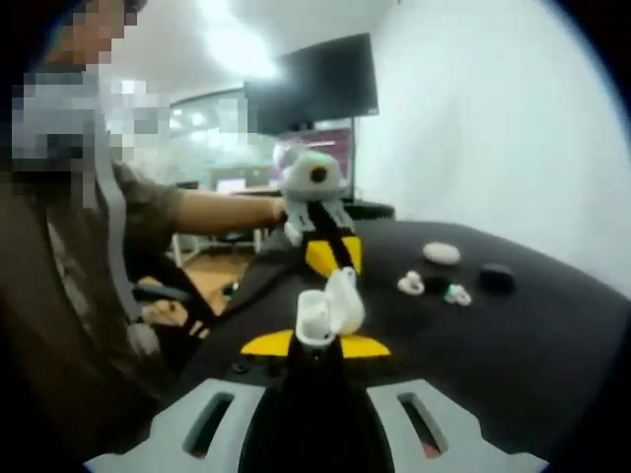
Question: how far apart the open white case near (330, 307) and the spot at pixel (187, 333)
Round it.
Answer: 44 cm.

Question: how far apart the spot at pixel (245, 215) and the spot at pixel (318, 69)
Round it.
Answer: 68 cm.

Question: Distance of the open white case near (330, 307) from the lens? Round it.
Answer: 11 cm.

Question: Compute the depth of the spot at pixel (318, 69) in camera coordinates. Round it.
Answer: 61 cm.

